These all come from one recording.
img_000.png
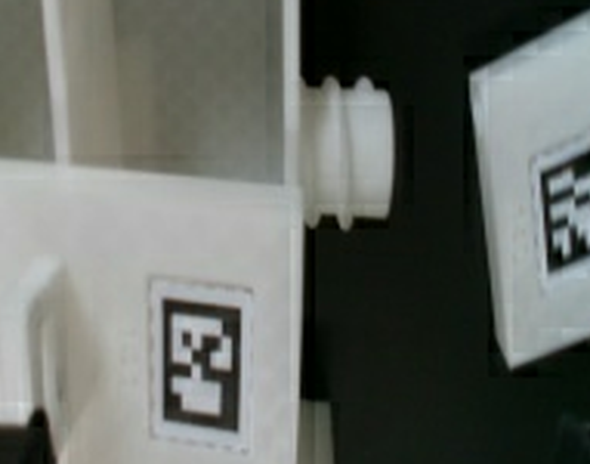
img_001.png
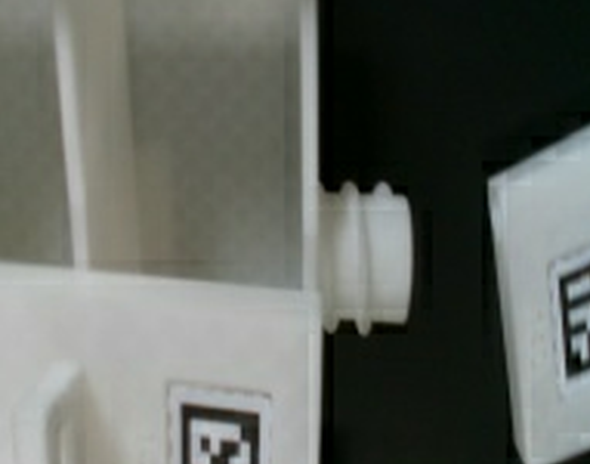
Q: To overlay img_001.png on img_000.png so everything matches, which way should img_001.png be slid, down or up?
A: up
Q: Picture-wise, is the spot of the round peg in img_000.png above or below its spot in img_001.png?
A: above
